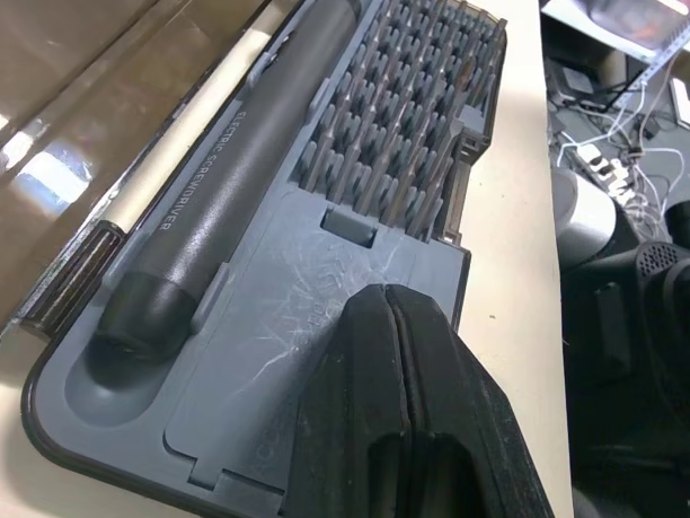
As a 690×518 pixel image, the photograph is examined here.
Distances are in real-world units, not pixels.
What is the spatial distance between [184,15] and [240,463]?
0.480 feet

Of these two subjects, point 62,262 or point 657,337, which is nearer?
point 62,262

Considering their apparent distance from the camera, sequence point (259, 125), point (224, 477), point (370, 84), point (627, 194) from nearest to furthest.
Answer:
point (224, 477)
point (259, 125)
point (370, 84)
point (627, 194)

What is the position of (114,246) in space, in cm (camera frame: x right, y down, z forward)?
(-5.2, -0.3, 10.0)

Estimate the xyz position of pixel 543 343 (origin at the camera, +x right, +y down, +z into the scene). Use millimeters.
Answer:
(59, 25, 132)

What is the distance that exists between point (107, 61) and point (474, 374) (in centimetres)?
13.7

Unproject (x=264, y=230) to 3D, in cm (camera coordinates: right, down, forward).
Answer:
(-1.9, -0.7, 10.7)

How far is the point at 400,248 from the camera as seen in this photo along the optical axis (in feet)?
0.381

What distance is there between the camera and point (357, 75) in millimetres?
144

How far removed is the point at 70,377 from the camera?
3.13 inches

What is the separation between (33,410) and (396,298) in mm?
68

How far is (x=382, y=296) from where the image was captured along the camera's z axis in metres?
0.090

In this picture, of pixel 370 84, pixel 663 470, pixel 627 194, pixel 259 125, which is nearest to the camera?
pixel 259 125

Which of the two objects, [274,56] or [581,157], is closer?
[274,56]

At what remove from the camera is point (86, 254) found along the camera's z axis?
98mm

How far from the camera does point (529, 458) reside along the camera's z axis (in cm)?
6.0

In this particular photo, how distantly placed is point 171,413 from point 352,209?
65mm

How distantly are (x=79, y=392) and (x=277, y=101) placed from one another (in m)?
0.085

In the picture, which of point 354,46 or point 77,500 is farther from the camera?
point 354,46

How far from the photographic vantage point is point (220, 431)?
0.266ft

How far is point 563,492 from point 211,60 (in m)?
0.166

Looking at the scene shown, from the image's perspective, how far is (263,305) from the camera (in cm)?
9.6

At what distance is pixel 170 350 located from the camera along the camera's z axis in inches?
3.34
